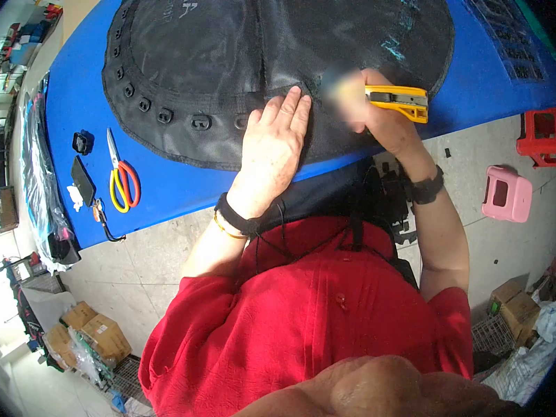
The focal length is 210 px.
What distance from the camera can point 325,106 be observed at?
29.4 cm

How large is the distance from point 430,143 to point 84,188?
1.477 m

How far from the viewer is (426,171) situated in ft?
0.771

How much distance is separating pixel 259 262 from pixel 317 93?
0.300 meters

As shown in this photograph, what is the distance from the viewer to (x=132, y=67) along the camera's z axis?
33.0 centimetres

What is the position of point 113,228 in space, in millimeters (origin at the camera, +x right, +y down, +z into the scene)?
(-435, 58, 444)

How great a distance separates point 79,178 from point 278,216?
0.627 meters

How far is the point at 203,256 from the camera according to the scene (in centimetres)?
32.4

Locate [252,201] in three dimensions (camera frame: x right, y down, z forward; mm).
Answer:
(-34, -9, 284)

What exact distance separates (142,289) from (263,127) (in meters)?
1.937

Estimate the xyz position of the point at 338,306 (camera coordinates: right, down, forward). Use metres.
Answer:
(0.066, 0.104, 0.206)

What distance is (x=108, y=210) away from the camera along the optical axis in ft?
1.424

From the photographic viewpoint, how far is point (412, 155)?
0.233 m

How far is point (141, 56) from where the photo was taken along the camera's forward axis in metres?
0.322

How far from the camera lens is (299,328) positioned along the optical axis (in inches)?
7.44

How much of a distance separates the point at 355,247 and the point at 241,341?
25.7cm

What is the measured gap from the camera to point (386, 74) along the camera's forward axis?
0.861 ft
